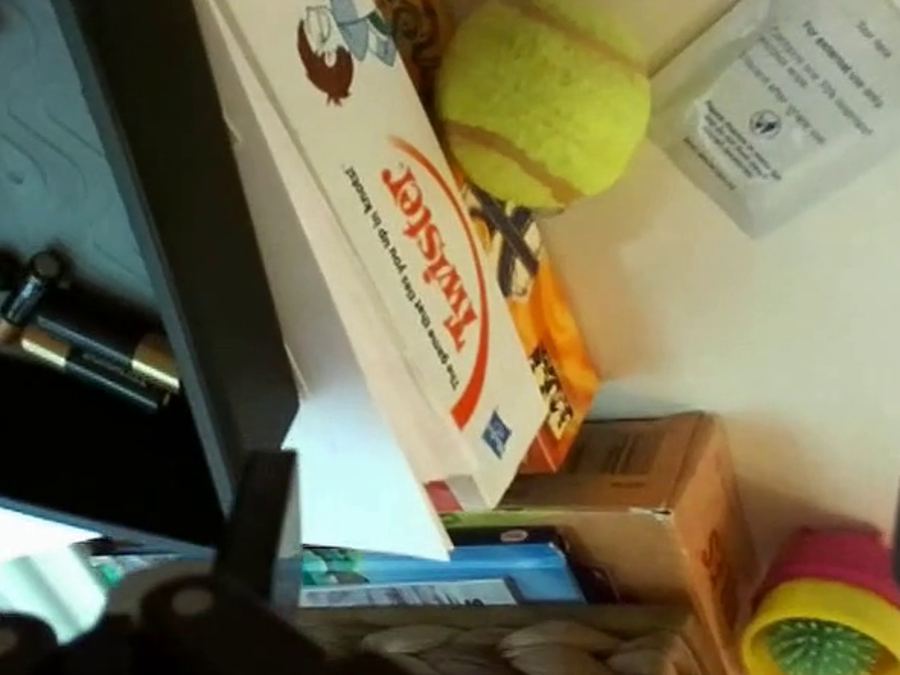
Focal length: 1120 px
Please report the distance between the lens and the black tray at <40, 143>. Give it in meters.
0.292
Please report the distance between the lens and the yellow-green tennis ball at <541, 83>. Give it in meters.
0.299
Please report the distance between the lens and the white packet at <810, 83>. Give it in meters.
0.320
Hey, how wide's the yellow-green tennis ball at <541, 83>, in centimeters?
5.9
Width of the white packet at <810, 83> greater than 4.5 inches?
No.
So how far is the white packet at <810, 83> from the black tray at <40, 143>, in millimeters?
215
